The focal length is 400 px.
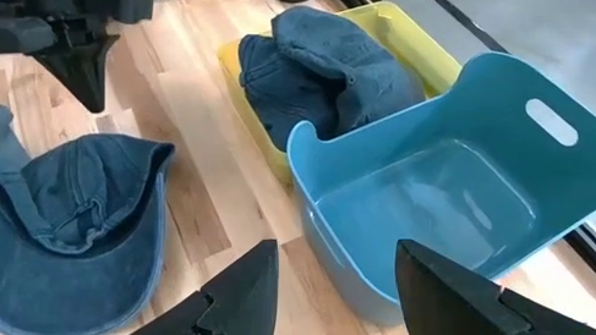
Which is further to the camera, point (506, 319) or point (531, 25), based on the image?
point (531, 25)

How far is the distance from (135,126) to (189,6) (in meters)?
0.256

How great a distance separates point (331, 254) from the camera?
1.051 ft

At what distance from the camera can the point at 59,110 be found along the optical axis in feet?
1.629

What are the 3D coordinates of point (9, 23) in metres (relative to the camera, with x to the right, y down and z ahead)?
(-0.212, -0.105, 0.299)

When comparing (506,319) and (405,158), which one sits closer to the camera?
(506,319)

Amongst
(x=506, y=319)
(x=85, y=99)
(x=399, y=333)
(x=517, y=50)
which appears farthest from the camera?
(x=517, y=50)

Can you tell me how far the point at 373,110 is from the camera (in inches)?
16.67

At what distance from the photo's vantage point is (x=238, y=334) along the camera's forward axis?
0.208 feet

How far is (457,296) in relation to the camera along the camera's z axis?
0.071 meters

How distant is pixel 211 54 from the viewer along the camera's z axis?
0.572 meters

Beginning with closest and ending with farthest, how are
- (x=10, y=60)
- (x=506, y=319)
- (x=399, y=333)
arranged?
(x=506, y=319) < (x=399, y=333) < (x=10, y=60)

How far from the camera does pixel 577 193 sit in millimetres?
374

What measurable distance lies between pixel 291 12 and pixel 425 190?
24.3 cm

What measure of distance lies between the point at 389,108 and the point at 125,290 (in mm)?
325

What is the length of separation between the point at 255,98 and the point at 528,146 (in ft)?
0.968

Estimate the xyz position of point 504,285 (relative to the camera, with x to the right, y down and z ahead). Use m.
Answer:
(0.205, 0.117, 0.381)

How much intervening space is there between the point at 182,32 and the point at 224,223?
1.093ft

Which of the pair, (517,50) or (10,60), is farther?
(517,50)

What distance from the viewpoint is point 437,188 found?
44.2cm

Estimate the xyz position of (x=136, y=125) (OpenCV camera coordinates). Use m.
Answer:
(-0.196, -0.051, 0.488)

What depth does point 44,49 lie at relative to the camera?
354 mm

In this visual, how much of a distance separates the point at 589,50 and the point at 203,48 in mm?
2342
